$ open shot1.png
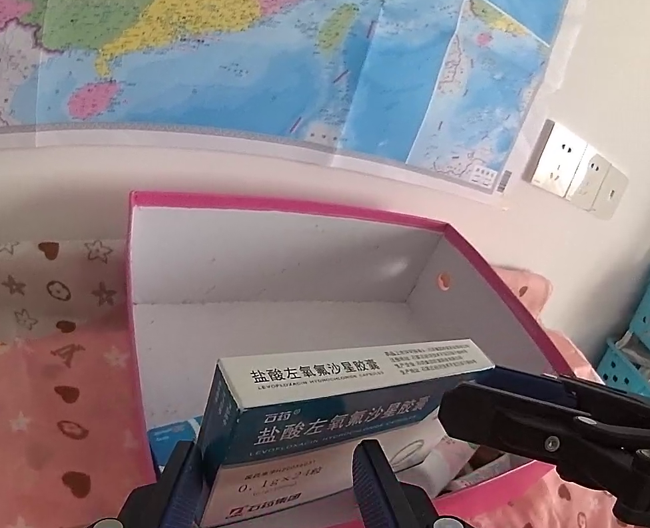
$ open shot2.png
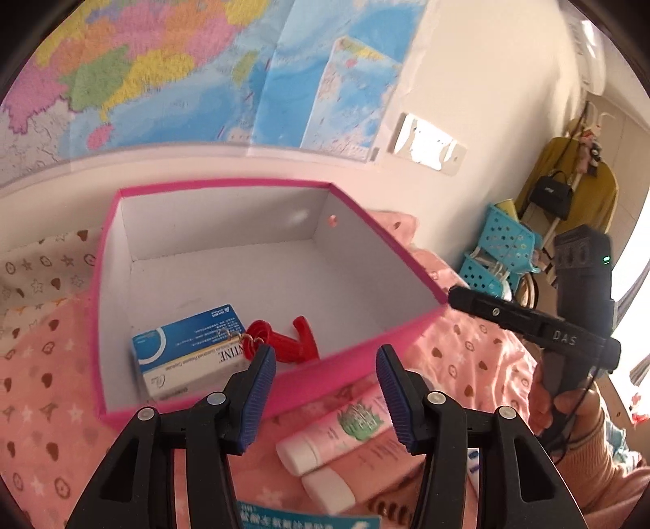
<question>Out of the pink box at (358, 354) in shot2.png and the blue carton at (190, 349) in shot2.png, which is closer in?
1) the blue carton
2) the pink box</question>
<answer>2</answer>
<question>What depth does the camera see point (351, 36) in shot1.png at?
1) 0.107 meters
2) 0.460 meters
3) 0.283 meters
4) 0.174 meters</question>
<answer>3</answer>
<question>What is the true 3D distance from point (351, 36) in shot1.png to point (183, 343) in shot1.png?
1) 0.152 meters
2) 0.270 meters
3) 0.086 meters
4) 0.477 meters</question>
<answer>2</answer>
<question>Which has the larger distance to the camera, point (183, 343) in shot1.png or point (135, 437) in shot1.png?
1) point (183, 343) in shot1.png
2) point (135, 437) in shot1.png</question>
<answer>1</answer>
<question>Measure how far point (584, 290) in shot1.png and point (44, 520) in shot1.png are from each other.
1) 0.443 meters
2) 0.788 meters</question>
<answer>2</answer>
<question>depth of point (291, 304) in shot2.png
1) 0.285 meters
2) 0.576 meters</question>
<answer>1</answer>
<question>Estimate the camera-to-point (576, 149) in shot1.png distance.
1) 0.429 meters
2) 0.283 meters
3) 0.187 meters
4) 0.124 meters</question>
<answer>1</answer>
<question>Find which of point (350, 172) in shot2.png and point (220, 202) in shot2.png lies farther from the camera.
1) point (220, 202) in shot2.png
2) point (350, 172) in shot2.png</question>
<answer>2</answer>
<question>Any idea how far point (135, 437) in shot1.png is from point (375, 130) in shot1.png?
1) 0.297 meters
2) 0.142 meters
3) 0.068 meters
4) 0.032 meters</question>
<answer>1</answer>
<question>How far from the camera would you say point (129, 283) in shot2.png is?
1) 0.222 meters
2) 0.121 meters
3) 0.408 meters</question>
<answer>1</answer>
